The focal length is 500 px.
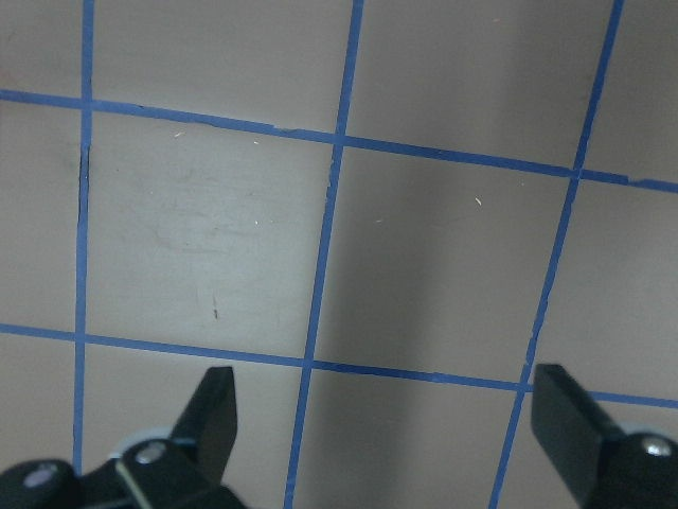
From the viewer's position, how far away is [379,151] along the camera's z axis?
48.6cm

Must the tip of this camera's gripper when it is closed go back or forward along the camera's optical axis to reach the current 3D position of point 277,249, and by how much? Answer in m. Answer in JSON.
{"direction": "forward", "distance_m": 0.347}

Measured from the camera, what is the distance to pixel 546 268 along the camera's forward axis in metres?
0.52

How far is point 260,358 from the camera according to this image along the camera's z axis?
21.02 inches

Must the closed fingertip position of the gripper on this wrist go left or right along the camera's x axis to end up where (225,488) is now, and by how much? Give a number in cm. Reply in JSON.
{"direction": "left", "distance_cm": 3.2}

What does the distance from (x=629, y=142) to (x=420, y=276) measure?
0.25 m

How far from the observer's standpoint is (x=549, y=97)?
1.572 ft

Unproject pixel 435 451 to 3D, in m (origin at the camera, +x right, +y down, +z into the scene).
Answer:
(0.101, 0.227, 0.568)

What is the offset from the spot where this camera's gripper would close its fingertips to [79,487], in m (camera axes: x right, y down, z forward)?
(-0.064, 0.007, -0.062)

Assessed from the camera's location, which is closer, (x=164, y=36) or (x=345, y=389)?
(x=164, y=36)

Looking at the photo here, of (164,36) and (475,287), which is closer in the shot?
(164,36)

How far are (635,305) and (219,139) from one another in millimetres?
469

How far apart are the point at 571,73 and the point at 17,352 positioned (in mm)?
630

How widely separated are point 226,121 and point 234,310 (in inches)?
7.53

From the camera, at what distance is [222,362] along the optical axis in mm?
533

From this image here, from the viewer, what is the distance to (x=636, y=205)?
0.51 meters

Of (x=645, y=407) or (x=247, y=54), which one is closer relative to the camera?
(x=247, y=54)

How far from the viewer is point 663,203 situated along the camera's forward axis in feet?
1.67

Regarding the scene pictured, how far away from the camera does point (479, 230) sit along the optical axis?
50.9cm

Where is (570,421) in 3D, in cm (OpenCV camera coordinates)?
(5.3, 4.0, 11.8)

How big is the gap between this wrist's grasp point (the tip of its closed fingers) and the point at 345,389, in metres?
0.40

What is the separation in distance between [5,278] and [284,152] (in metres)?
0.31

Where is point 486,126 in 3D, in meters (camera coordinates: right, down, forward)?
(0.136, -0.123, 0.484)

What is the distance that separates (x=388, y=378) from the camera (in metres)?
0.54

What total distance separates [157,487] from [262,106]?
1.403ft
